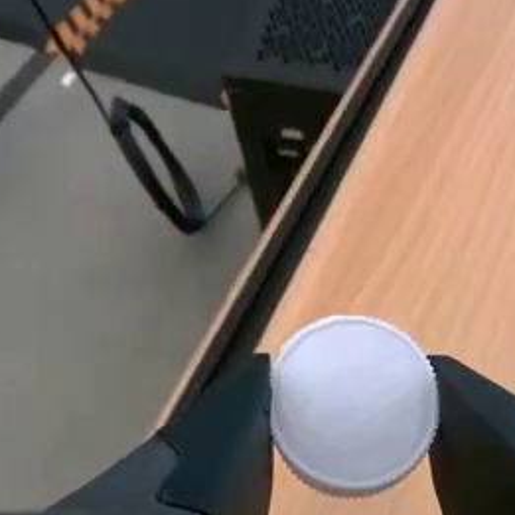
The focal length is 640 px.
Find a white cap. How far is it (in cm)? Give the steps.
Location: (352, 373)
Endpoints: (354, 316), (354, 494)
Span in the image = 494 - 316 = 178 px
Physical span ≈ 2.6 cm
Distance from the camera = focal length × physical span / span in the image = 640 × 2.6 / 178 = 9.3 cm
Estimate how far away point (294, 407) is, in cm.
9.1
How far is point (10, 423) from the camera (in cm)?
117.4
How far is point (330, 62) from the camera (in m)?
0.738
